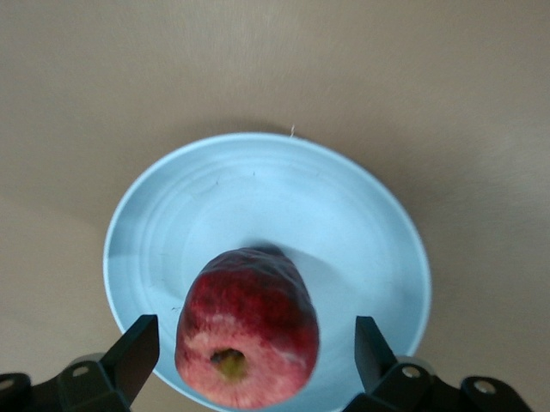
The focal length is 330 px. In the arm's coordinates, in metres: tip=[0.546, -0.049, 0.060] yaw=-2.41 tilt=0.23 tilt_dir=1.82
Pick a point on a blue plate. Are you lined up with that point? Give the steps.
Blue plate: at (228, 192)
Spot straight below the gripper: (256, 335)
Gap right in the image ≈ -0.024 m
Gap up in the image ≈ 0.060 m
Image right, in the arm's axes = (cos(yaw), sin(yaw)) = (cos(-2.41), sin(-2.41)) = (-0.744, -0.668)
Image up, in the arm's axes = (-sin(yaw), cos(yaw)) = (0.668, -0.744)
Move = gap right × image right + gap up × image up = -0.024 × (-0.744, -0.668) + 0.060 × (0.668, -0.744) = (0.058, -0.029) m
Goal = tip + move = (0.546, -0.049) + (0.058, -0.029) = (0.604, -0.078) m
Length of the move = √(0.058² + (-0.029)²) = 0.065 m
Lined up (within 0.02 m)? 0.065 ≥ 0.02, so no
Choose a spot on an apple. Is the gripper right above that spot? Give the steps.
Apple: at (247, 341)
Spot straight below the gripper: (256, 335)
Gap right in the image ≈ 0.000 m
Gap up in the image ≈ 0.013 m
Image right, in the arm's axes = (cos(yaw), sin(yaw)) = (cos(-2.41), sin(-2.41)) = (-0.744, -0.668)
Image up, in the arm's axes = (-sin(yaw), cos(yaw)) = (0.668, -0.744)
Move = gap right × image right + gap up × image up = 0.000 × (-0.744, -0.668) + 0.013 × (0.668, -0.744) = (0.009, -0.010) m
Goal = tip + move = (0.546, -0.049) + (0.009, -0.010) = (0.555, -0.059) m
Length of the move = √(0.009² + (-0.010)²) = 0.013 m
Lined up (within 0.02 m)? 0.013 < 0.02, so yes
